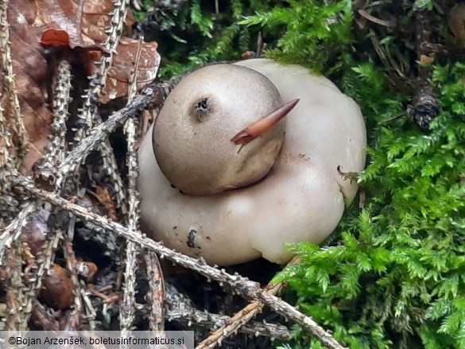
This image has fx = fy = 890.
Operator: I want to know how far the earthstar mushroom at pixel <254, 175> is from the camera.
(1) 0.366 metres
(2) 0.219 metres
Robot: 2
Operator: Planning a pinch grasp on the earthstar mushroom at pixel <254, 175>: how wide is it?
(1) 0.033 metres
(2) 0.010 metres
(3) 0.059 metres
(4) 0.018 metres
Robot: 3
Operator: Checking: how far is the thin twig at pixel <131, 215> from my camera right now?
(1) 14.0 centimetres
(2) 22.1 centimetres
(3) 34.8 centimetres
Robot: 2
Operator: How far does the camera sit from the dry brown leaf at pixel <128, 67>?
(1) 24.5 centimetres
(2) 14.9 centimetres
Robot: 1
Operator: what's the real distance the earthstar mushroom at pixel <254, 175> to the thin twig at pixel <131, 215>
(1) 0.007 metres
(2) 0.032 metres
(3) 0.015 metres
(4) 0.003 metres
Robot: 2
